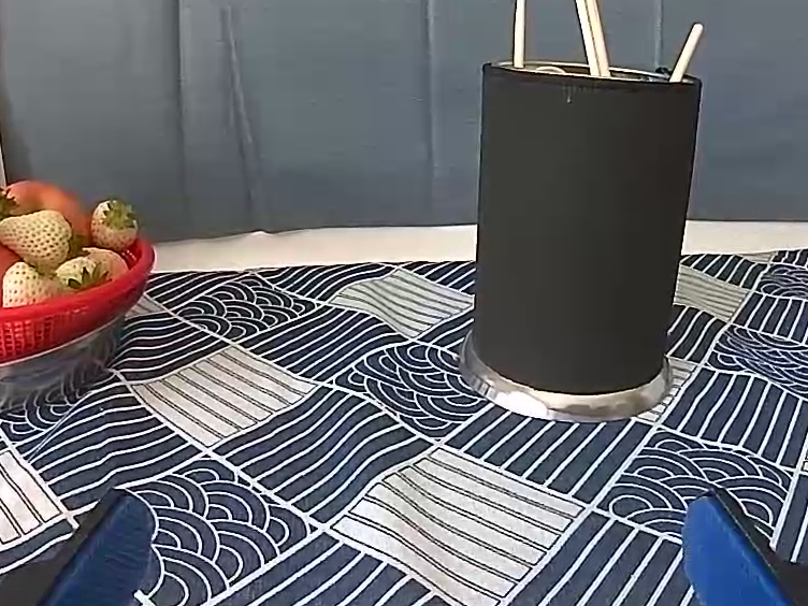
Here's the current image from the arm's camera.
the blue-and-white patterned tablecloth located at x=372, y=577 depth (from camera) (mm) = 220
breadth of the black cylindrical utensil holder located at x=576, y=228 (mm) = 99
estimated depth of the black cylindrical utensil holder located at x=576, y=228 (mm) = 282
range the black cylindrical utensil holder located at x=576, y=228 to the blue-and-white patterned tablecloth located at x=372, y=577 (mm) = 168
